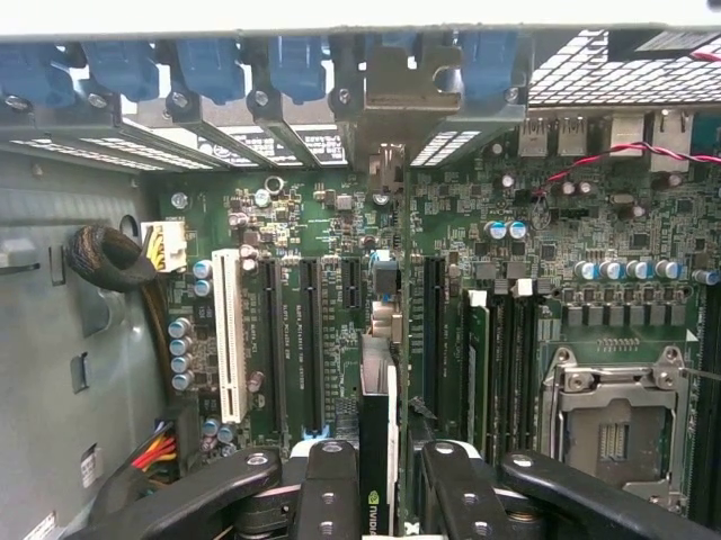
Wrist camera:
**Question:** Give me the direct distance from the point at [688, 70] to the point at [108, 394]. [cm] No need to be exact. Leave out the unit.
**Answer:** 24

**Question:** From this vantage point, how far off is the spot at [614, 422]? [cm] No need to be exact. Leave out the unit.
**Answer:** 23

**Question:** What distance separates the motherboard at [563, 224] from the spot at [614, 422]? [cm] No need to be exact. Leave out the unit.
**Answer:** 11

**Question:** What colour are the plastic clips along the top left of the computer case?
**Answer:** Blue

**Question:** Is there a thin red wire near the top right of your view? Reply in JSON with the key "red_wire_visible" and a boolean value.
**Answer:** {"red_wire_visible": true}

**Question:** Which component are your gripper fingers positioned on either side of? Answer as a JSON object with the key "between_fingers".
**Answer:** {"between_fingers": "a graphics card with an NVIDIA label"}

